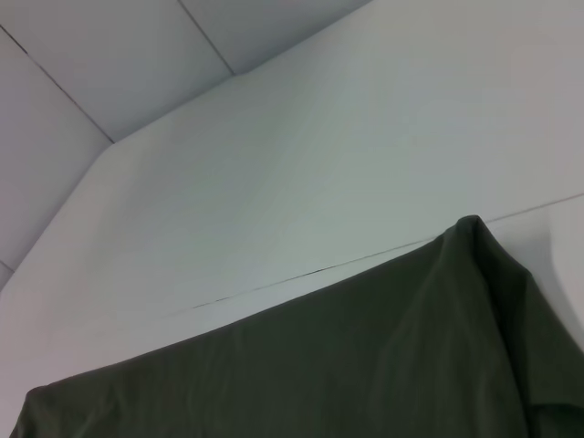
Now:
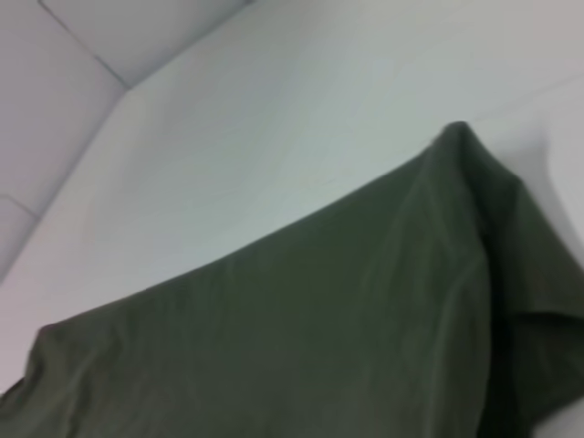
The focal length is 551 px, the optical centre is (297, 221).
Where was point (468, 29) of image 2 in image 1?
[436, 142]
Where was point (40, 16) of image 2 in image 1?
[29, 70]
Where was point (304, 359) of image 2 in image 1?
out of view
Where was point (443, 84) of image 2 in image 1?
[412, 194]
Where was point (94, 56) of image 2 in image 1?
[80, 109]
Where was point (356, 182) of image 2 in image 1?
[328, 283]
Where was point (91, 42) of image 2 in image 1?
[78, 97]
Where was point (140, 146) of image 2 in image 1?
[120, 207]
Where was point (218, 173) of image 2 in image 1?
[196, 251]
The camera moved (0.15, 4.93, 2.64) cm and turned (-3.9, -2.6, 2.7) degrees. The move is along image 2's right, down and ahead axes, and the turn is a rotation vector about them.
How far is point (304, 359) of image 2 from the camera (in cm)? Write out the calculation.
Match in image 1: out of view, so can't triangulate
Depth ≈ 33.7 cm
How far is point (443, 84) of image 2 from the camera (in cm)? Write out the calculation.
Match in image 1: (412, 194)
Lens distortion: small
Corrected for the turn = (412, 194) rotated by (3.9, 2.6, -2.7) degrees = (437, 150)
Parallax in y = 150 − 84 = 66 px
Pixels from centre = 150 − 221 = -71 px
Depth = (focal length × move down − pixels from centre × move ahead) / parallax = (551 × 4.93 − (-71) × 2.64) / 66 = (2716.43 − (-187.44)) / 66 = 2903.87 / 66 = 44.0 cm
